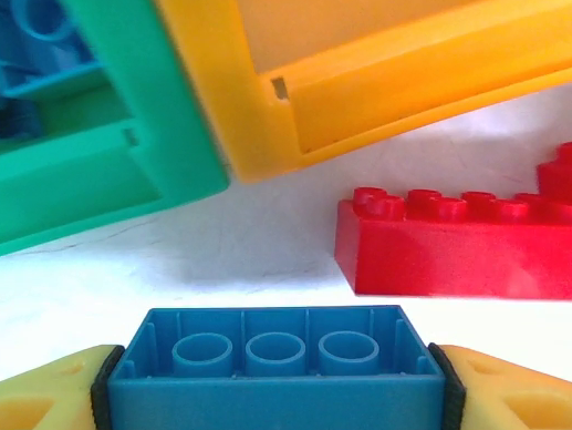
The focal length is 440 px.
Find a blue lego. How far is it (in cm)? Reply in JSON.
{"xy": [313, 389], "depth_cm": 7.8}
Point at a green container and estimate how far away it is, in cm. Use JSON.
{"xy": [126, 151], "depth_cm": 8.5}
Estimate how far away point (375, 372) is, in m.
0.086
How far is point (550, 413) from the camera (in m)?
0.068
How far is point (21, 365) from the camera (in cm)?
13.9
